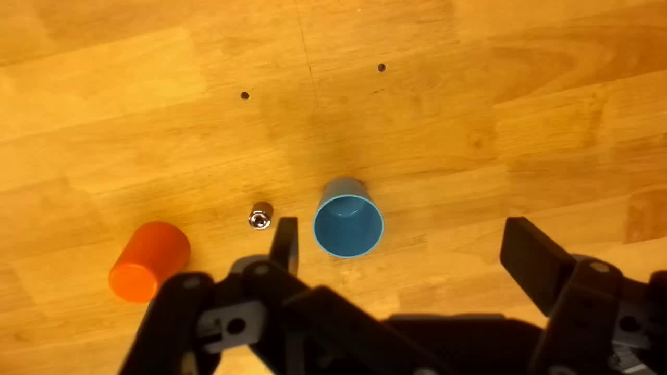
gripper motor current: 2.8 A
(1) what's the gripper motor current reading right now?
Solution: the gripper motor current is 2.8 A.
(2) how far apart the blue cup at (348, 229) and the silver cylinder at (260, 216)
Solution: About 4.3 in
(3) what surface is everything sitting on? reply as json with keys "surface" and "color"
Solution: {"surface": "wood", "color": "yellowish brown"}
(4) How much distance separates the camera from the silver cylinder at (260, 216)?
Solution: About 18.6 in
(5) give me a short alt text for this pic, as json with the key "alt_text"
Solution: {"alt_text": "view past a black gripper of an orange cup, a blue cup and a small shiny metal piece"}
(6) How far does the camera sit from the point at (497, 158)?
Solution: About 18.7 in
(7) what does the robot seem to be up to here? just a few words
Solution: probably picking up or moving cups
